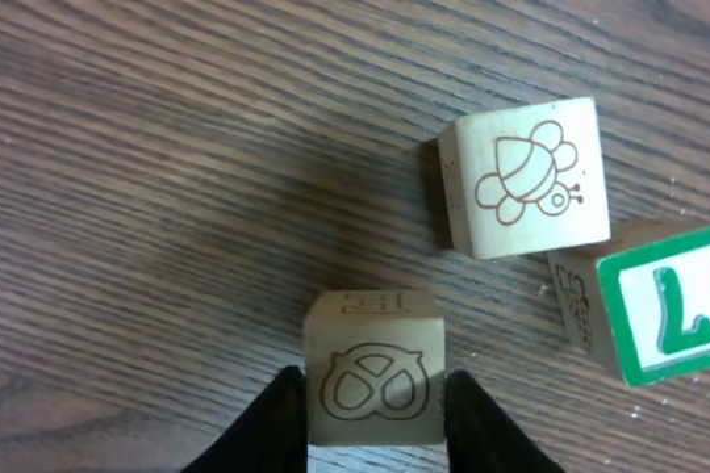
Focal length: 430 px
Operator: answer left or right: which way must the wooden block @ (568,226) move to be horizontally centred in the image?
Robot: left
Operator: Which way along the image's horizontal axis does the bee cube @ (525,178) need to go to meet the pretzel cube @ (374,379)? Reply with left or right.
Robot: left
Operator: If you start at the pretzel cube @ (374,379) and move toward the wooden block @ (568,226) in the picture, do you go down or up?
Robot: up
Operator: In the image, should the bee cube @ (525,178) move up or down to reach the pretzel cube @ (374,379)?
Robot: down
